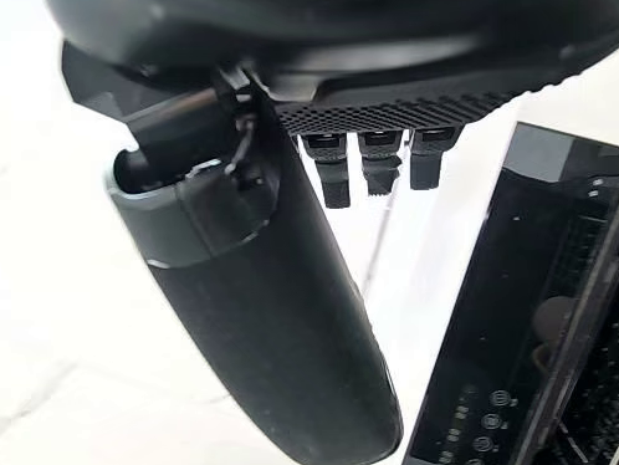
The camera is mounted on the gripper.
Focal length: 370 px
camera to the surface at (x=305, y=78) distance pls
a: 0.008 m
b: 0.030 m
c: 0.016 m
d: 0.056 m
d
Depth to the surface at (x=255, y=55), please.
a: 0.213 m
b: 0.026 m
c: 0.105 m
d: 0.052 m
d
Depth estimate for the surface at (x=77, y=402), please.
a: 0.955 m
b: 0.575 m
b
